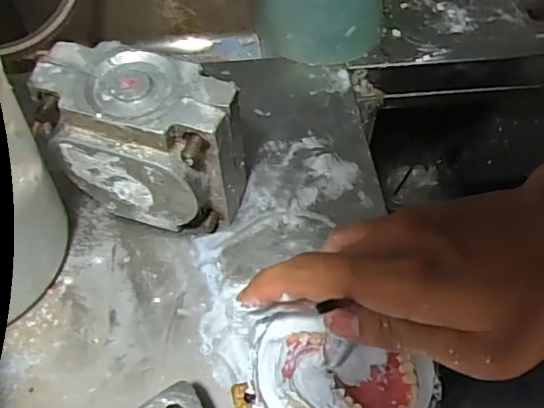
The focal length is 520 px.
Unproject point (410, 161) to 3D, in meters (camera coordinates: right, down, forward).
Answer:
(0.294, -0.090, 1.103)

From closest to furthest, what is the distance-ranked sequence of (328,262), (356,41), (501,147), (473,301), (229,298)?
(473,301)
(328,262)
(229,298)
(356,41)
(501,147)

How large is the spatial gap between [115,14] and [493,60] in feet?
2.000

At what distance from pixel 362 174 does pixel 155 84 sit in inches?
7.13

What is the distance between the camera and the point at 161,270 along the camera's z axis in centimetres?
37.4

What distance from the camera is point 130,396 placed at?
0.323 metres

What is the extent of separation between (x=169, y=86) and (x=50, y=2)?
0.583 metres

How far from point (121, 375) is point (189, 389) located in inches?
2.45

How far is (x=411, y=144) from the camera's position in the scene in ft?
3.610

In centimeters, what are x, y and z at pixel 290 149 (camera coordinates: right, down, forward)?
(1.6, -4.5, 43.3)

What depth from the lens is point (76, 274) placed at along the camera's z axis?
0.370m

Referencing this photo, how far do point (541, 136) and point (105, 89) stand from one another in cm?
58.0

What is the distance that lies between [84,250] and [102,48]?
0.475 ft

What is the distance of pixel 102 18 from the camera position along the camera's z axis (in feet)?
2.795

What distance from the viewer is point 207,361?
0.336m

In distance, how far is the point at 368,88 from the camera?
0.513 m

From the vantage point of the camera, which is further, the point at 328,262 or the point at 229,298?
the point at 229,298

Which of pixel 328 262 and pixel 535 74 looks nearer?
pixel 328 262

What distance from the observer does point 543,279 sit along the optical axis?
0.210 metres

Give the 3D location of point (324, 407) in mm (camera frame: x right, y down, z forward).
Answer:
(30, 116, 297)

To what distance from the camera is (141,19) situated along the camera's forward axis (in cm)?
86.8

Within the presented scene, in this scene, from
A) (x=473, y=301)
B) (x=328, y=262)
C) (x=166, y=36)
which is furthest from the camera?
(x=166, y=36)

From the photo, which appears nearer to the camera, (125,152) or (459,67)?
(125,152)
